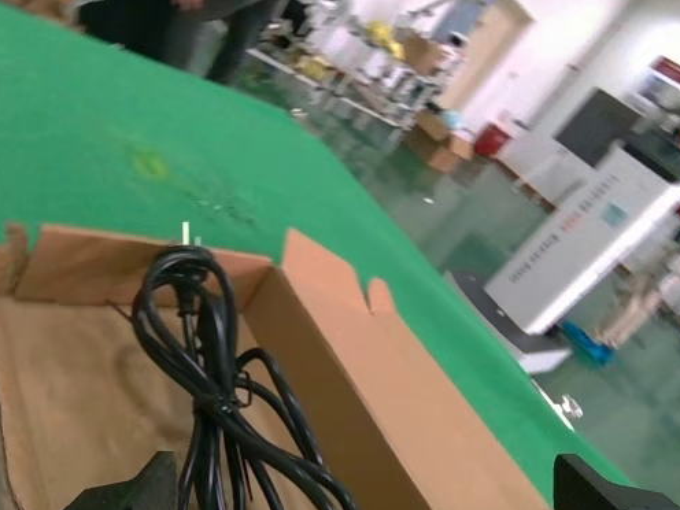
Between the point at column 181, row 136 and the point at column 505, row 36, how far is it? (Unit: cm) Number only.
585.5

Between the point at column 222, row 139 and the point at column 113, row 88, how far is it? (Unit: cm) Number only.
14.4

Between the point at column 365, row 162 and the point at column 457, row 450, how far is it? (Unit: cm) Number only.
361.5

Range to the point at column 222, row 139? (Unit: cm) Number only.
69.6

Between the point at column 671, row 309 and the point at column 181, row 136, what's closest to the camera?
point at column 181, row 136

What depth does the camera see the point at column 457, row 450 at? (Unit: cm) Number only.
42.5

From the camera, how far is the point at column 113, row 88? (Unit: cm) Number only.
62.1

